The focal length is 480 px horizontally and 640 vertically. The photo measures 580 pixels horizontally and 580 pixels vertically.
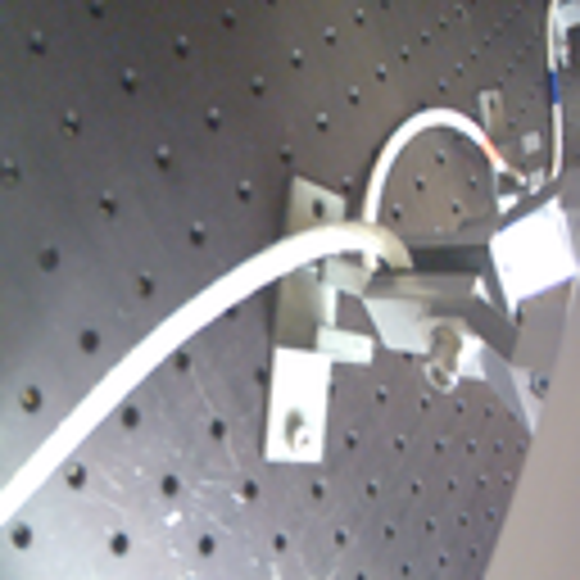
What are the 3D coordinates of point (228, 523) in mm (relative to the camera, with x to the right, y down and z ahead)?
(-22, 67, 172)

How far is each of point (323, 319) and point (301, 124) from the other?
63 mm

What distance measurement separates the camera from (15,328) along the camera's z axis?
5.22 inches

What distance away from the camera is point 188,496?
16.4cm

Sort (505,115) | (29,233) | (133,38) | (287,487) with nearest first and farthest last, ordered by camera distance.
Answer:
(29,233)
(133,38)
(287,487)
(505,115)

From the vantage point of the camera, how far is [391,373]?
22.6 cm

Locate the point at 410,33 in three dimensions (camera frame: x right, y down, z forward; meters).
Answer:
(0.069, -0.107, 0.246)

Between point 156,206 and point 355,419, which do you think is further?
point 355,419

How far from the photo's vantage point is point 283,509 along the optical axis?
0.187 metres

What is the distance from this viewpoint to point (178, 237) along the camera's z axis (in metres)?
0.166

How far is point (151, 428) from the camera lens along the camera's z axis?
157mm

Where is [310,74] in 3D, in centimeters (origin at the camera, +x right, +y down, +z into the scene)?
(1.1, -7.1, 20.3)

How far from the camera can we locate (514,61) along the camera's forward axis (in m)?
0.321

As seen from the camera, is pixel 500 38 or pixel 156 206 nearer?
pixel 156 206

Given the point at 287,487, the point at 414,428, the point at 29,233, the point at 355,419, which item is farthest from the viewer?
the point at 414,428

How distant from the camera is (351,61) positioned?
21.8 centimetres

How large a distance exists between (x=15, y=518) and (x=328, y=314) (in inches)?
5.27

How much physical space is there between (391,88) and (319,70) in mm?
49

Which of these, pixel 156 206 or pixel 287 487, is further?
pixel 287 487

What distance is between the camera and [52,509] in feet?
0.445

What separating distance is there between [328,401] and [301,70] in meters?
0.109

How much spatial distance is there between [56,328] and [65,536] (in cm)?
5.2

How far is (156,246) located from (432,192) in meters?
0.155
